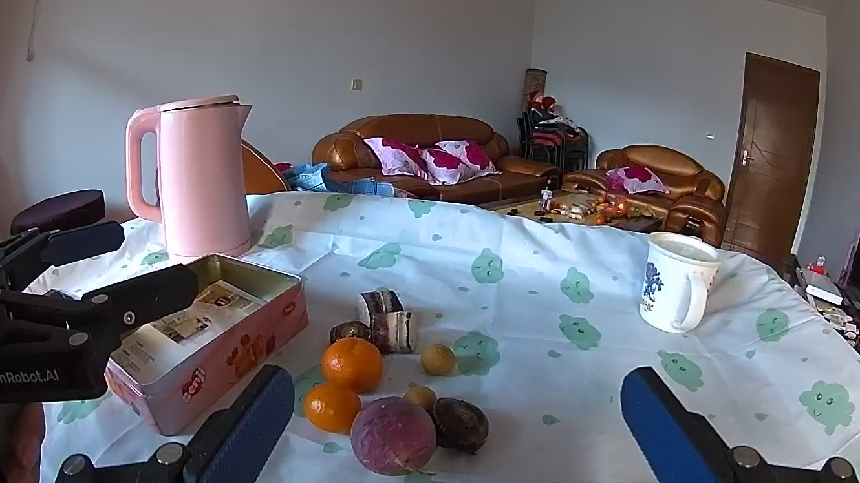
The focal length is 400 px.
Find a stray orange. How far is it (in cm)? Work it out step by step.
Location: (352, 362)
Edges: (324, 352), (381, 374)
Apparent size = √((381 - 324)² + (374 - 352)²) = 61 px
Actual size ≈ 4.7 cm
Depth = focal length · actual size / apparent size = 400 · 4.7 / 61 = 30.8 cm
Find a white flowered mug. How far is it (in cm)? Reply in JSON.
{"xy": [683, 266], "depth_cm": 37.9}
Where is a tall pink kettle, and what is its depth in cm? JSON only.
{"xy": [201, 193], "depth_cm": 45.0}
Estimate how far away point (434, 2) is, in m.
3.17
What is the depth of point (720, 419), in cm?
26.9
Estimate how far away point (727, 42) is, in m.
2.99
